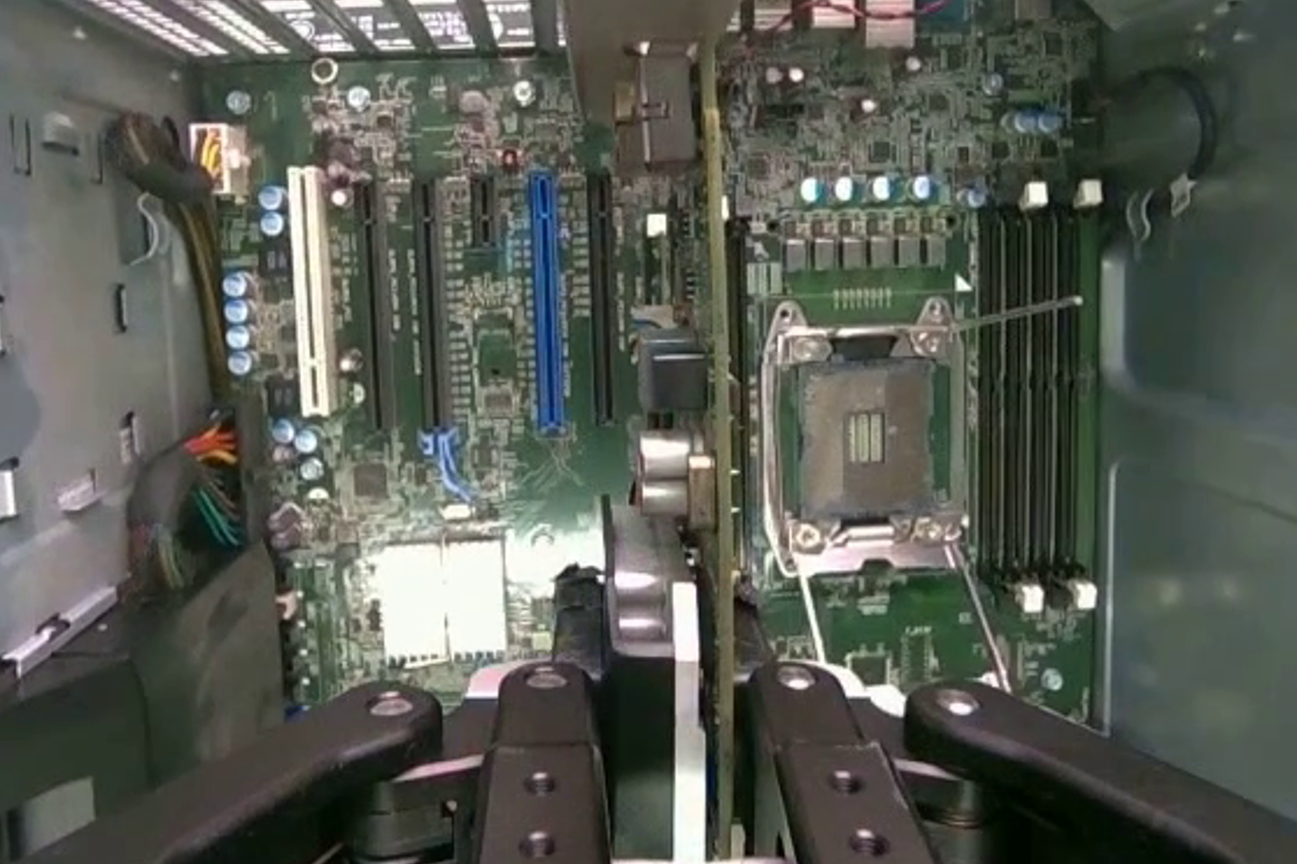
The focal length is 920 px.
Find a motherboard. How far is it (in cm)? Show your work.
Location: (457, 285)
Edge pixels: (229, 348), (1093, 348)
Size in pixels = 1093 − 229 = 864 px
Actual size ≈ 31.5 cm
Depth = focal length × actual size ÷ size in pixels = 920 × 31.5 ÷ 864 = 33.5 cm
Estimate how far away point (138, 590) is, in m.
0.26
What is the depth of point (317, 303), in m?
0.32
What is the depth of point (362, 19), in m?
0.27
